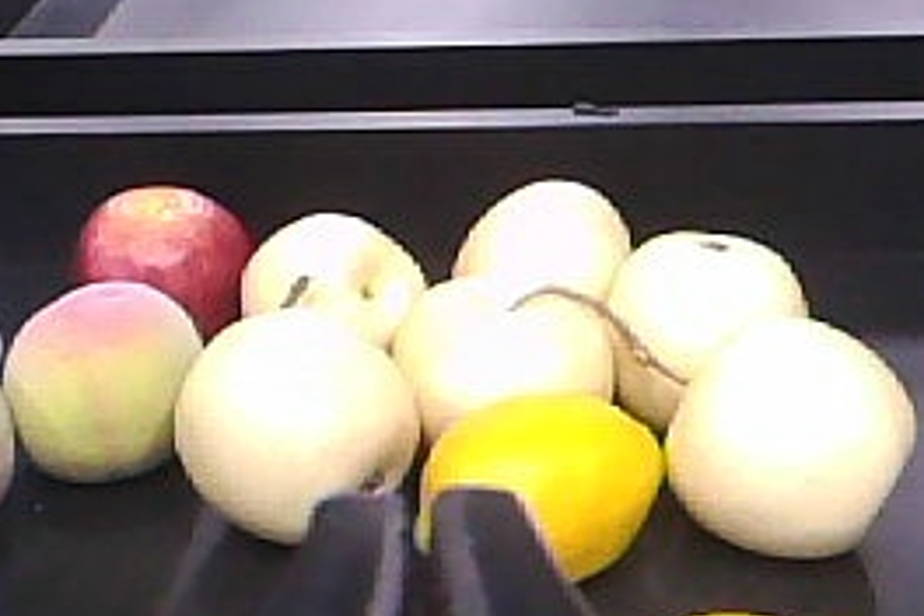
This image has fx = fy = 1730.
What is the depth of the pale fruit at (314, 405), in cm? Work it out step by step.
Actual span ≈ 8.0 cm
Opposite edges: (187, 474), (390, 364)
Apparent span = √((390 - 187)² + (474 - 364)²) = 231 px
Distance from the camera = focal length × actual span / apparent span = 1730 × 8.0 / 231 = 59.9 cm
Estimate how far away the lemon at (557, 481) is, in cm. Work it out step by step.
Actual span ≈ 7.5 cm
Opposite edges: (434, 446), (650, 507)
Apparent span = √((650 - 434)² + (507 - 446)²) = 224 px
Distance from the camera = focal length × actual span / apparent span = 1730 × 7.5 / 224 = 57.9 cm
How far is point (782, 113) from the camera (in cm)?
80.1
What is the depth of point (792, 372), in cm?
57.7
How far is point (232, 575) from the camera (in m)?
0.603
